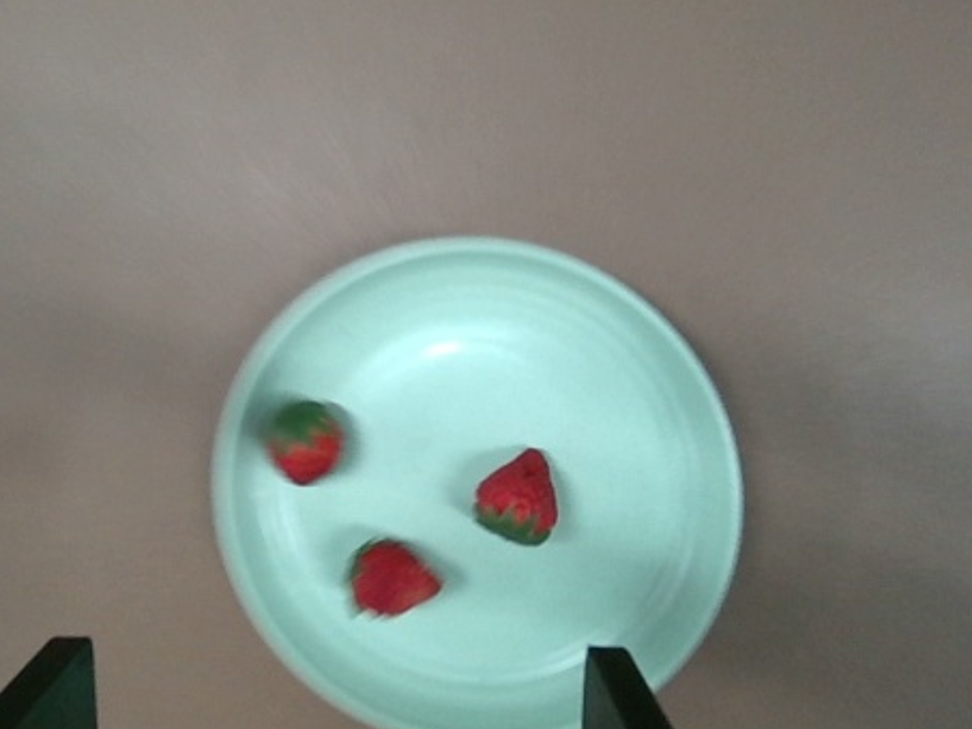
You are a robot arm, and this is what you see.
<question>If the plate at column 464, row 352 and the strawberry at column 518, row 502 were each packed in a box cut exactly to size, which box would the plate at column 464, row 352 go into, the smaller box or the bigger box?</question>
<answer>the bigger box</answer>
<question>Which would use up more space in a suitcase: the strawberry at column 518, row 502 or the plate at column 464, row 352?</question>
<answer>the plate</answer>
